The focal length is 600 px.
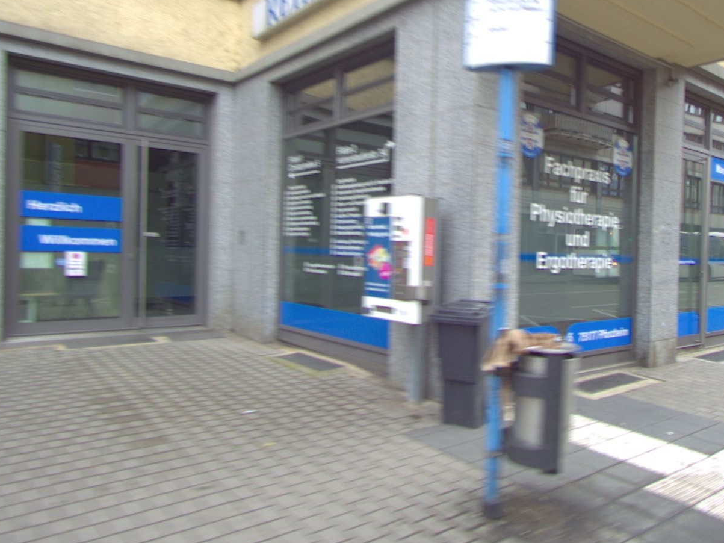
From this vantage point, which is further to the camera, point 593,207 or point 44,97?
point 44,97

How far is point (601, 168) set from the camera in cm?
628

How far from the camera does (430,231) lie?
16.2ft

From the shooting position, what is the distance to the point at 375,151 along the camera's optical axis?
21.0 feet

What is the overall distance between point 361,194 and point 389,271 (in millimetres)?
1786

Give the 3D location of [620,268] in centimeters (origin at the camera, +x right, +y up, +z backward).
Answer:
(298, 3, -665)

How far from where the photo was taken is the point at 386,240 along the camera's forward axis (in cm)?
514

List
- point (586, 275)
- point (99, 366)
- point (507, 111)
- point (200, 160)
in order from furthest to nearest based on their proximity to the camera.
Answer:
point (200, 160) > point (99, 366) > point (586, 275) > point (507, 111)

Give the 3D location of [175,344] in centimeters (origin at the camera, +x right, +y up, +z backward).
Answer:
(-239, -90, -800)

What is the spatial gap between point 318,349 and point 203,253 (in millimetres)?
2658

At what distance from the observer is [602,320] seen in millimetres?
6411

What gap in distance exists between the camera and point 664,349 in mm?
6872

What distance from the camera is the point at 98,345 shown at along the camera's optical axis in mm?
7903

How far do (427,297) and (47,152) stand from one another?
1328 cm

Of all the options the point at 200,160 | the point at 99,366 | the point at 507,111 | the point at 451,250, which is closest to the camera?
the point at 507,111

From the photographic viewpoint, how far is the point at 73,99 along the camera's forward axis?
26.2ft

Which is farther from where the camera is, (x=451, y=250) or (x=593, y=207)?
(x=593, y=207)

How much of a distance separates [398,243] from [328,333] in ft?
8.42

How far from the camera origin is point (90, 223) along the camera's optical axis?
816 centimetres

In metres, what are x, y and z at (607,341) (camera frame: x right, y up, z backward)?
(2.77, -0.76, -6.51)

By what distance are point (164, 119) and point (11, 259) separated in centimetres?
262

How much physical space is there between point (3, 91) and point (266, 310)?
4000 mm

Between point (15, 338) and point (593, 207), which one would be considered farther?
point (15, 338)
